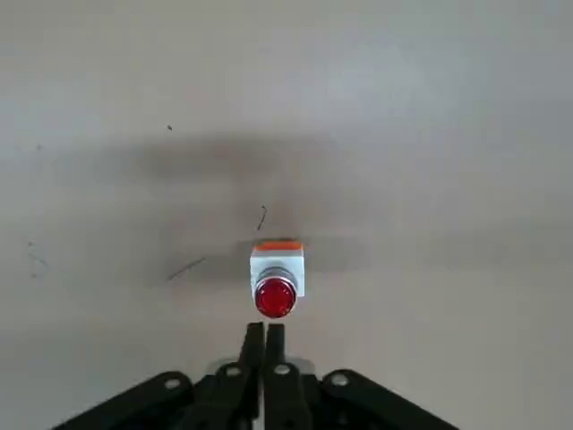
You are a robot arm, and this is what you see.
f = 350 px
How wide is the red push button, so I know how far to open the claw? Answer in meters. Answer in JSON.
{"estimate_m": 0.024}
